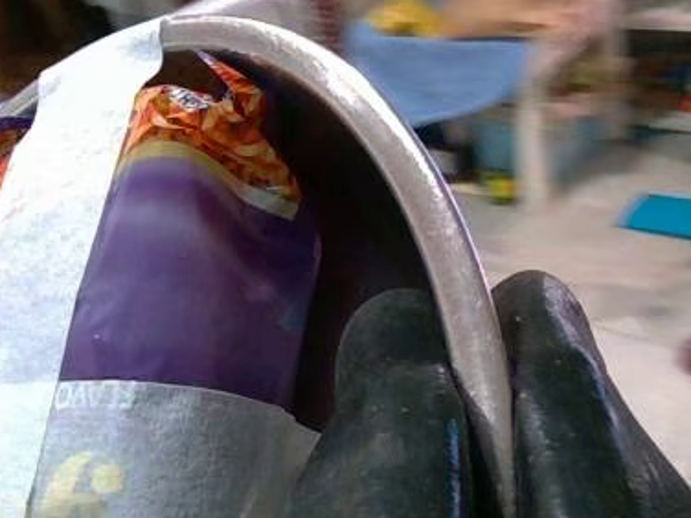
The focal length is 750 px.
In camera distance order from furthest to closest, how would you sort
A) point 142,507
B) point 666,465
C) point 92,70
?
point 92,70, point 142,507, point 666,465

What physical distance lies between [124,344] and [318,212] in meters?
0.037

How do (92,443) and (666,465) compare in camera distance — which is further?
(92,443)

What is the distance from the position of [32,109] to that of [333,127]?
60mm

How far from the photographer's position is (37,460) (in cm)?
9.7

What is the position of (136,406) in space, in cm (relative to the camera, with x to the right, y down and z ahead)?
(-2.6, 1.9, 9.6)

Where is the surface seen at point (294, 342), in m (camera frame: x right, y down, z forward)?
(-0.007, 0.012, 0.110)

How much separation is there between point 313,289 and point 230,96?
31mm

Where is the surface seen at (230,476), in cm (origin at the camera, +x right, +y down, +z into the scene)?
(-1.5, 2.9, 9.8)

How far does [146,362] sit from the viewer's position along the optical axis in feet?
0.320

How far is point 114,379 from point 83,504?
0.015m

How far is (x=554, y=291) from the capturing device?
8.7 centimetres

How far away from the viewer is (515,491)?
64 millimetres

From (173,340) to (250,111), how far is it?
36 mm

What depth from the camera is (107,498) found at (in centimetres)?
9.3

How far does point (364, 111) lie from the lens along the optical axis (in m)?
0.098

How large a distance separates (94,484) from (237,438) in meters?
0.018

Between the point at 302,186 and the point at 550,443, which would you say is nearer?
the point at 550,443

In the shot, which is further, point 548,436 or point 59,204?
point 59,204

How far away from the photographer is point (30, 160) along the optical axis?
123 millimetres

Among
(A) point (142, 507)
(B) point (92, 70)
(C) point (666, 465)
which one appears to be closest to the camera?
(C) point (666, 465)

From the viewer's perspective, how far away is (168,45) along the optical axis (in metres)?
0.120

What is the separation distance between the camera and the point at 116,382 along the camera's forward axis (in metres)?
0.097
